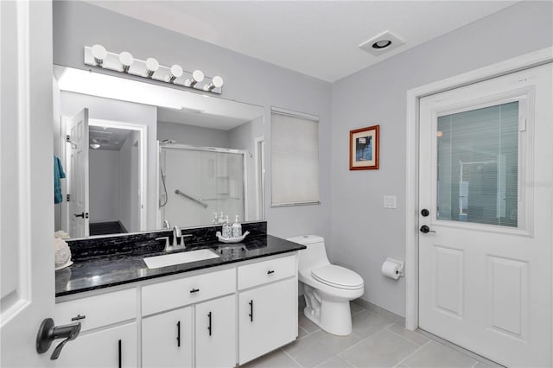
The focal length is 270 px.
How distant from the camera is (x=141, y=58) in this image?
1.94 meters

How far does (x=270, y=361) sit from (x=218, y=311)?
64cm

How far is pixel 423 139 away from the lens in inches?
90.3

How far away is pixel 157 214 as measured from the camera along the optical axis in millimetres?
2008

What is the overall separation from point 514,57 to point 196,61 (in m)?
2.27

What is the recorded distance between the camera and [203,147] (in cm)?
222

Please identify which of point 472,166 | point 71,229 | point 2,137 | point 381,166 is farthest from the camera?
point 381,166

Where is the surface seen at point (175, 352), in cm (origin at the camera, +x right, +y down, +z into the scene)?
(-57, 96, 151)

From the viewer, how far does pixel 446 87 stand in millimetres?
2084

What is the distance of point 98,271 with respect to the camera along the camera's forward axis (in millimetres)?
1474

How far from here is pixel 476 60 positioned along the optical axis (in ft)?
6.30

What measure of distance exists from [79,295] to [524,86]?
287 centimetres

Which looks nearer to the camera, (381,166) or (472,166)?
(472,166)

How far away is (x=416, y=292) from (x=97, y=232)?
8.44 ft

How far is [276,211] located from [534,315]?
1991 millimetres

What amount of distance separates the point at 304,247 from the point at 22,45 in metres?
1.84

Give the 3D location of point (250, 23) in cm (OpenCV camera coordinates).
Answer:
(-19, -118, 196)

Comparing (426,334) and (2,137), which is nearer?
(2,137)

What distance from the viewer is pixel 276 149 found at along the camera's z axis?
105 inches

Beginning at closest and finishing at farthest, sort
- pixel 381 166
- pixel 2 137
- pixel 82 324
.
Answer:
1. pixel 2 137
2. pixel 82 324
3. pixel 381 166

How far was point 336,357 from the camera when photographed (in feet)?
6.46

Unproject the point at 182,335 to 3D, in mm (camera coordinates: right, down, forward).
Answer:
(-543, 879, 1537)
